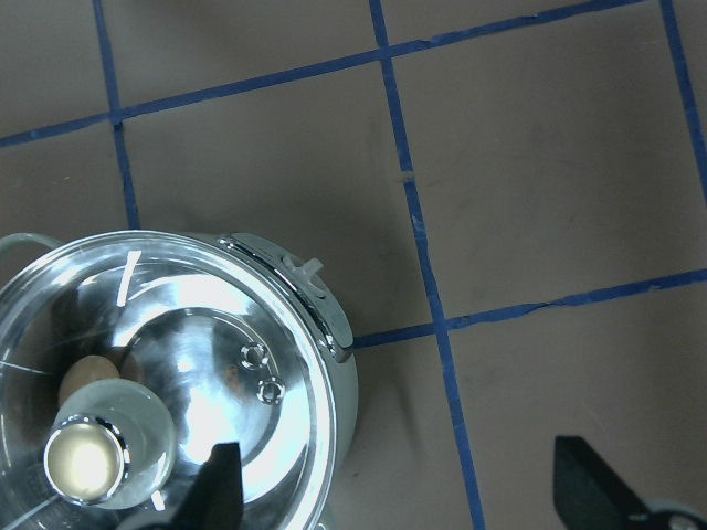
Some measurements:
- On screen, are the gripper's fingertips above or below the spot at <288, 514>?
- Above.
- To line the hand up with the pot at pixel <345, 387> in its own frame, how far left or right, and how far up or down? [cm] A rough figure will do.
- Left by 2 cm, then down by 4 cm.
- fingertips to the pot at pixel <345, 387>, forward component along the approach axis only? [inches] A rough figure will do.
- 7 in.
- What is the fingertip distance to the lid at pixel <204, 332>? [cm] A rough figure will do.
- 27 cm.
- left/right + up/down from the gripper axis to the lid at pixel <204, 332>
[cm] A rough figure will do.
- Left by 13 cm, then down by 2 cm.
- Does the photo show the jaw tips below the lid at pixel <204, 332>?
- Yes.
